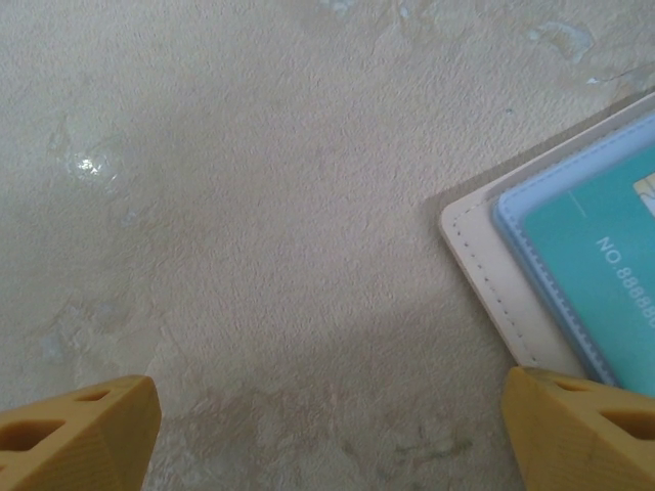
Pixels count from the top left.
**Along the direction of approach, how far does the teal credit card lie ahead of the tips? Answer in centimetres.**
0.8 centimeters

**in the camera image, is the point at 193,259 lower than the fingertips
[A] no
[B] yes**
[A]

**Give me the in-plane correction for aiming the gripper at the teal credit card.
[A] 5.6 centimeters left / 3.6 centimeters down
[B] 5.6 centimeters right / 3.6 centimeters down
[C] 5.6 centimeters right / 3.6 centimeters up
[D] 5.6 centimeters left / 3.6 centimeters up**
[C]

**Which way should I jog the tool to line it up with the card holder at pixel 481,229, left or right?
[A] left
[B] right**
[B]

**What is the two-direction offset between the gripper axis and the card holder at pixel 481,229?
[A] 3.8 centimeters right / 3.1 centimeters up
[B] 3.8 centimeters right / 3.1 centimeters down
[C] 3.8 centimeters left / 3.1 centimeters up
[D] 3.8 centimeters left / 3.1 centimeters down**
[A]

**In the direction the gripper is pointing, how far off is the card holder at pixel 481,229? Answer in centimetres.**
2.1 centimeters

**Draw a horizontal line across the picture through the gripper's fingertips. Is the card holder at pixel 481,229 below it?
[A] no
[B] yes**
[A]

